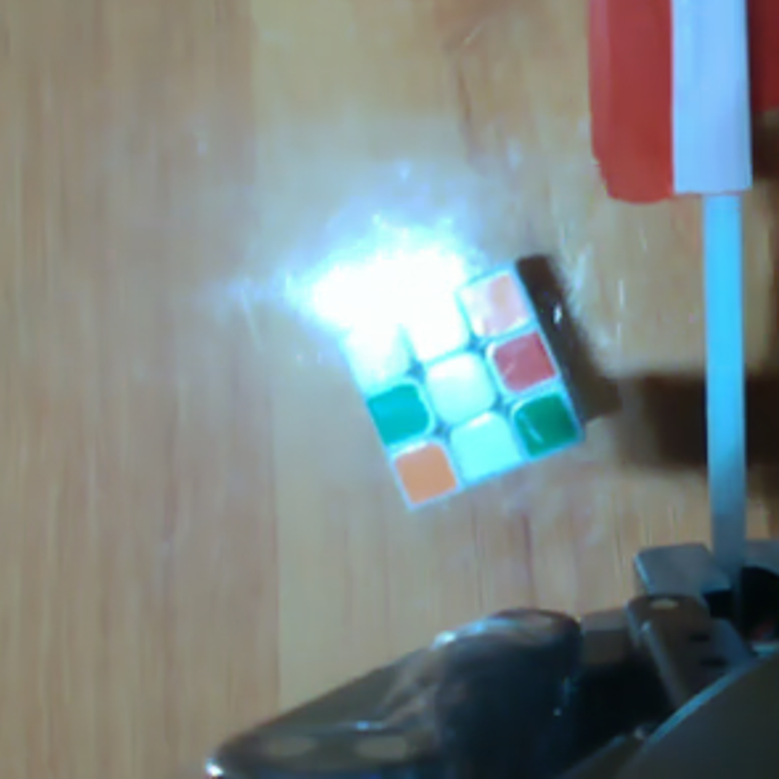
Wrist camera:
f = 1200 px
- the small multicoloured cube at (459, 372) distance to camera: 33.6 centimeters
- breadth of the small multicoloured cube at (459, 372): 5.4 centimeters
